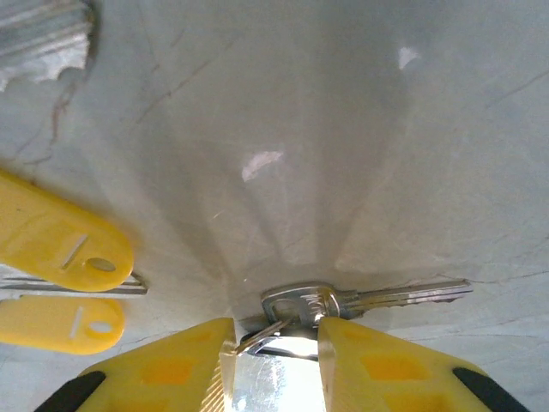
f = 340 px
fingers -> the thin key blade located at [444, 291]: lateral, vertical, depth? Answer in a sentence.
You'd move 4.4 centimetres to the right, 1.4 centimetres up and 0.1 centimetres forward.

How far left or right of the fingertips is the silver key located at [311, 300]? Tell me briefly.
Maybe 0.9 centimetres to the right.

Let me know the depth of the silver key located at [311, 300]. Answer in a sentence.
It's 8.7 centimetres away.

